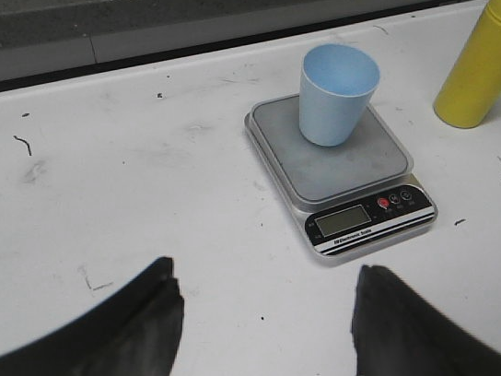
The vertical direction in the picture that takes the cup to the scale at x=354, y=197 is down.
To sit at the horizontal centre of the frame, the scale at x=354, y=197 should move left.
Horizontally, the gripper falls on this side of the cup in the photo: left
